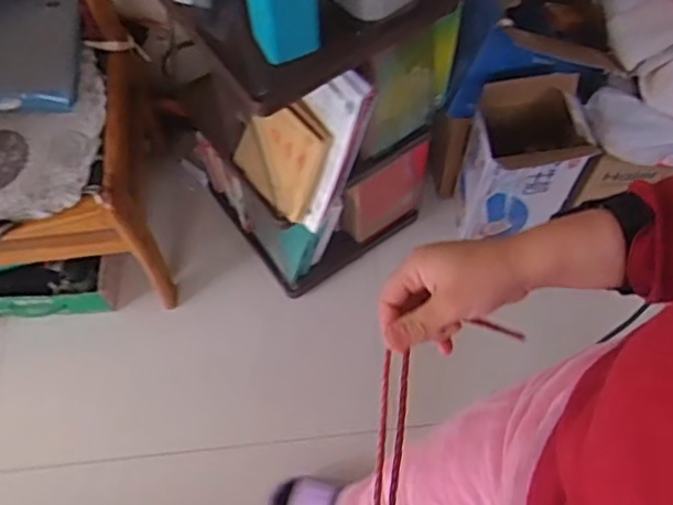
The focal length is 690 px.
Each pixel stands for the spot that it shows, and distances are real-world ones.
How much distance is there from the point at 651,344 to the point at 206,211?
137.5cm

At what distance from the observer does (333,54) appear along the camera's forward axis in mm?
974

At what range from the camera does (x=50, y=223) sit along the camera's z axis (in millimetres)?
1182

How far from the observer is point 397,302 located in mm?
491

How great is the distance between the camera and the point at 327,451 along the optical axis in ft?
4.500

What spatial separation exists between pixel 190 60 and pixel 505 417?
101.9 centimetres

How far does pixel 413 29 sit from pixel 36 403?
110.6 centimetres

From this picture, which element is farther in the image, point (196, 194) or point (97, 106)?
point (196, 194)

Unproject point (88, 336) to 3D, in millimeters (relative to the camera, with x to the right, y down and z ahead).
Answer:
(-546, 186, 1569)

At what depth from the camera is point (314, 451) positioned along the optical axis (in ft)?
4.498

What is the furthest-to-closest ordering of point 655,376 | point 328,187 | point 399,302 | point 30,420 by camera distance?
point 30,420, point 328,187, point 399,302, point 655,376

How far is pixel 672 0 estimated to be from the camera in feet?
3.998

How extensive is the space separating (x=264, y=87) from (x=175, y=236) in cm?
65.4

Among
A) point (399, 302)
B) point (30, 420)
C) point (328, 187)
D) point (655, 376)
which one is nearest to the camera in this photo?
point (655, 376)

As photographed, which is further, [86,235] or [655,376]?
[86,235]

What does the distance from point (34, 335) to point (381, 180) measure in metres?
0.817

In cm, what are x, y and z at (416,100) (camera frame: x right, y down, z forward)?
(14.9, -28.1, 127.8)

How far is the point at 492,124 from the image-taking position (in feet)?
4.331

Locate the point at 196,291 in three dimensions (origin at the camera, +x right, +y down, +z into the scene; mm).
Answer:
(-321, 90, 1618)

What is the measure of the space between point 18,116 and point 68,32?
0.209m

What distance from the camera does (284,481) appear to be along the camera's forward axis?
131.2cm

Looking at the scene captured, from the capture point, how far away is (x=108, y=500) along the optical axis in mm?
1291

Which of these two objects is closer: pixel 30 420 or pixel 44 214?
pixel 44 214
